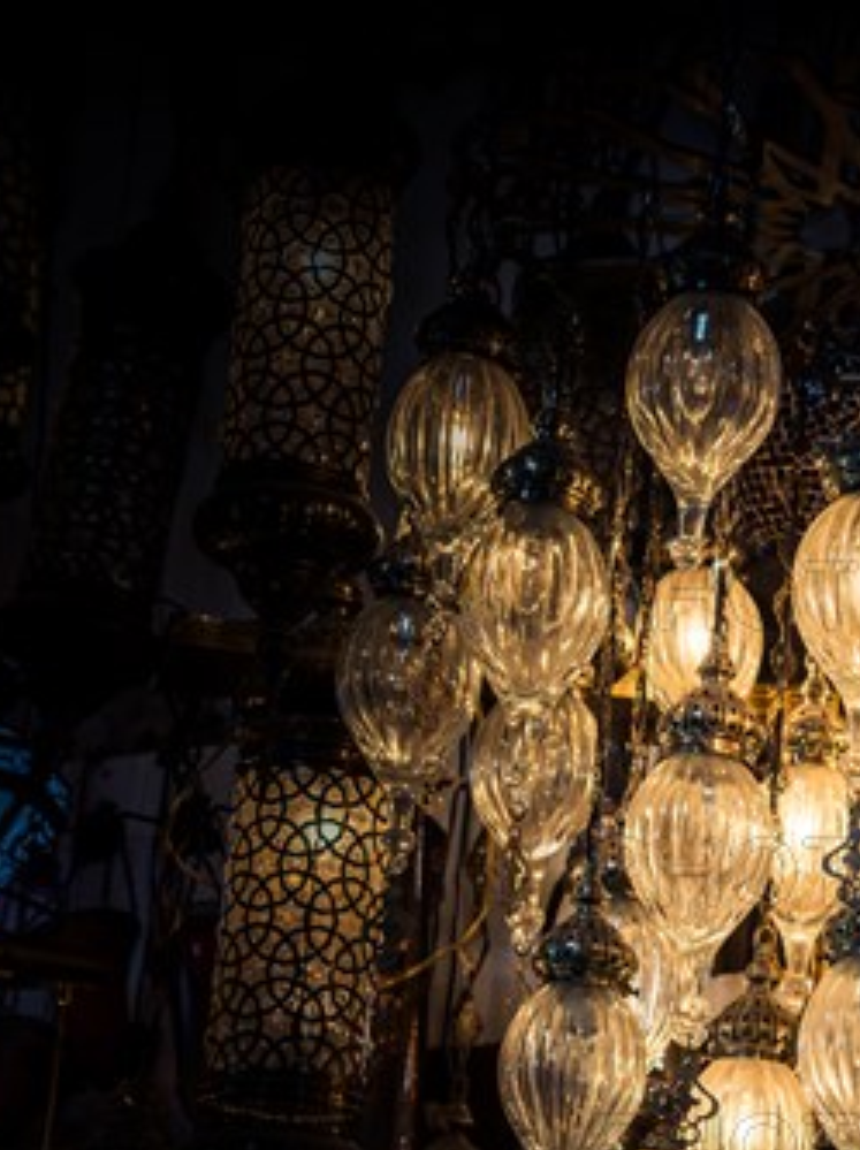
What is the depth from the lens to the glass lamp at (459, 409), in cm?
469.9
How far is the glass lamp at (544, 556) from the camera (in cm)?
448.4
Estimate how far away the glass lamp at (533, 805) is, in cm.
463.3
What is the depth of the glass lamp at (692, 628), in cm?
507.0
